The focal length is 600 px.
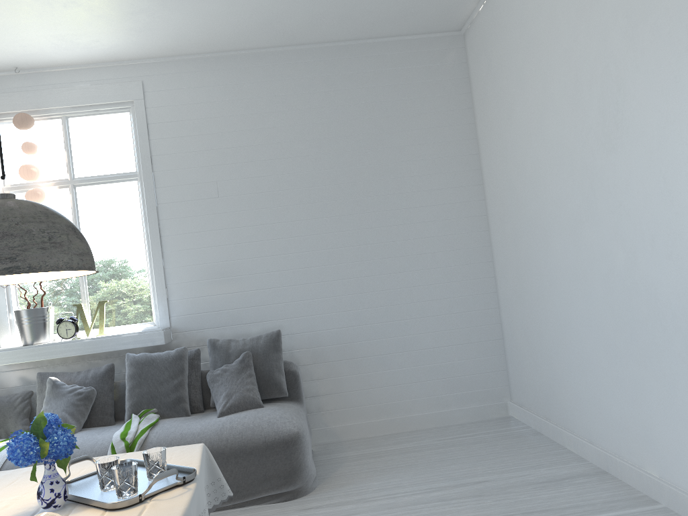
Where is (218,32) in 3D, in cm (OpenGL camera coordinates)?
(-108, 202, -508)

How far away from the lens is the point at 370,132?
5612 millimetres

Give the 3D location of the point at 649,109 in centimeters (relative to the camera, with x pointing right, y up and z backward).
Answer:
(155, 81, -302)

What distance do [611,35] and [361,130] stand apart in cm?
267

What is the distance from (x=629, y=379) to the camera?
3513 millimetres

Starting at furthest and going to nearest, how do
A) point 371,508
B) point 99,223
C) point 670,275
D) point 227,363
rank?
point 99,223, point 227,363, point 371,508, point 670,275

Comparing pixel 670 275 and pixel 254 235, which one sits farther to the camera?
pixel 254 235

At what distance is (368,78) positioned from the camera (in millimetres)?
5627

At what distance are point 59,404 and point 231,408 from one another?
1.35m

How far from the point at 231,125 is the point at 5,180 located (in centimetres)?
210

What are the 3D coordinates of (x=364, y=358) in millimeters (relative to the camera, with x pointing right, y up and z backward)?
(190, -832, -5532)

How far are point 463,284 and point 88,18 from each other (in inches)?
152

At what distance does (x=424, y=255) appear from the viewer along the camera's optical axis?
5.61 metres

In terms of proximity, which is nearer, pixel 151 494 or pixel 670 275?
pixel 151 494

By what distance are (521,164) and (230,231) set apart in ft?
8.56

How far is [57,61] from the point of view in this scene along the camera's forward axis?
17.3 ft

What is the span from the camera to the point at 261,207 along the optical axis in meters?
5.50

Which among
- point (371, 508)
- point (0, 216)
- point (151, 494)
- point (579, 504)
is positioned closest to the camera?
point (0, 216)

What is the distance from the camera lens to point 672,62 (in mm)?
2799

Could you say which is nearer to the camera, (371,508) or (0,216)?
(0,216)

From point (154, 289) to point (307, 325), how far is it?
142 cm

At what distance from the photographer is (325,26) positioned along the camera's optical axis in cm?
523

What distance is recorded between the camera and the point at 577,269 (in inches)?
157
